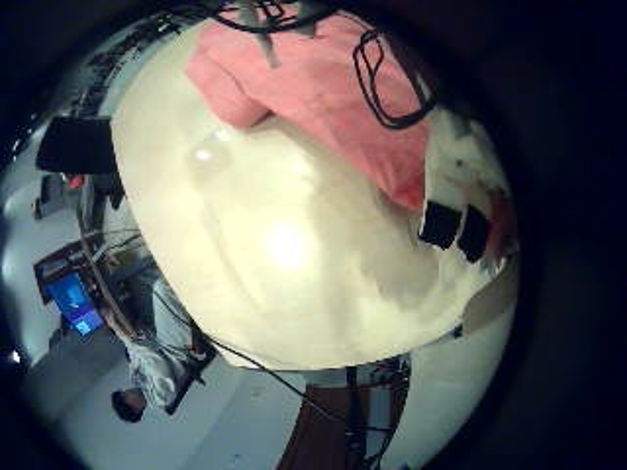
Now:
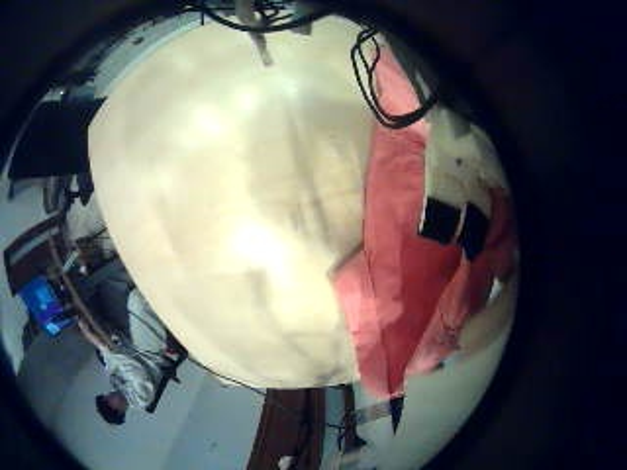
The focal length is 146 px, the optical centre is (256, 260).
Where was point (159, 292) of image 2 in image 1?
[152, 219]
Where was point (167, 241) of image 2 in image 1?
[157, 154]
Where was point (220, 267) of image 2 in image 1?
[191, 148]
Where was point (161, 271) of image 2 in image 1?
[152, 189]
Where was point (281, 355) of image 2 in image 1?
[283, 276]
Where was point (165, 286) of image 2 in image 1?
[155, 206]
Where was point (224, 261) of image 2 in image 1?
[193, 140]
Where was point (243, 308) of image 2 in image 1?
[216, 188]
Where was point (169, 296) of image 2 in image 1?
[158, 218]
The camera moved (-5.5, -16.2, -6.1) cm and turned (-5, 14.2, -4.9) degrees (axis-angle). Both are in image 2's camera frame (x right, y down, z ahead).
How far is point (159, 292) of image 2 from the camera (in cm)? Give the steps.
In image 1: (152, 219)
Lens distortion: too large to triangulate
Depth ≈ 22.2 cm
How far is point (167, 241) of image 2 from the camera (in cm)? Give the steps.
In image 1: (157, 154)
Lens distortion: too large to triangulate
Depth ≈ 16.8 cm
